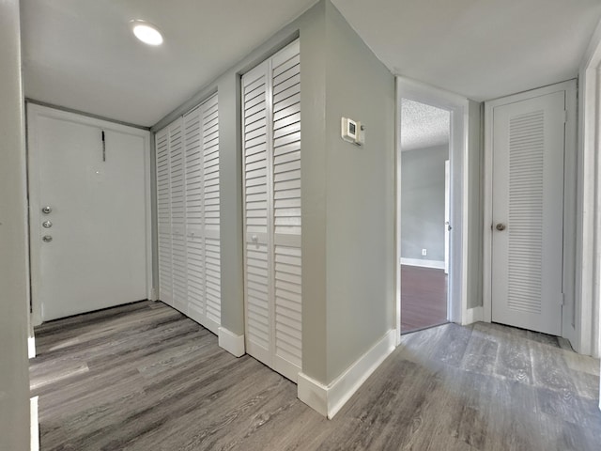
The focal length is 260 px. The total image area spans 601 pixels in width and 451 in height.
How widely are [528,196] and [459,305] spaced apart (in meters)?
1.09

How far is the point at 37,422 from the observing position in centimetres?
119

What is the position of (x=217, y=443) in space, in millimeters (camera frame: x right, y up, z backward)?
(-367, -959, -1132)

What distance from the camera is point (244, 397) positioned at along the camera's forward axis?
4.60 feet

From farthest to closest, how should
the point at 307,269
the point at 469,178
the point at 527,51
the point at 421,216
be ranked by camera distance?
the point at 421,216 > the point at 469,178 > the point at 527,51 > the point at 307,269

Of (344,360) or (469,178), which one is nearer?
(344,360)

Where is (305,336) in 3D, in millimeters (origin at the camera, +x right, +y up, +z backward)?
(27, -591, -1363)

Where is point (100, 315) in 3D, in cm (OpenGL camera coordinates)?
(-202, -91, -259)

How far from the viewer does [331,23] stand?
1.25m

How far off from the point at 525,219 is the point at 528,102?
3.18 ft

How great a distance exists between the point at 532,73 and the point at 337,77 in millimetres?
1641

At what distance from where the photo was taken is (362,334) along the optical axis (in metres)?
1.58

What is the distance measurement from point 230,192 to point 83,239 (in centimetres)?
191

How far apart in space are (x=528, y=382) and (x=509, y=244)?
118cm

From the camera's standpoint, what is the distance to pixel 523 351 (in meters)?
1.84

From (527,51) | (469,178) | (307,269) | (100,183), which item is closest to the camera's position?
(307,269)

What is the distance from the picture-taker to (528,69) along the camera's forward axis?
1.81m

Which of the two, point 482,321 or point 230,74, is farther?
point 482,321

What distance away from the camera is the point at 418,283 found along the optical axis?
382cm

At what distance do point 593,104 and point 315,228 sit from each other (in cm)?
211

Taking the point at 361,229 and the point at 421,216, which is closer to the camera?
the point at 361,229

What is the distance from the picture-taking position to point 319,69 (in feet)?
4.10

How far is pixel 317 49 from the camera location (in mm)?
1257
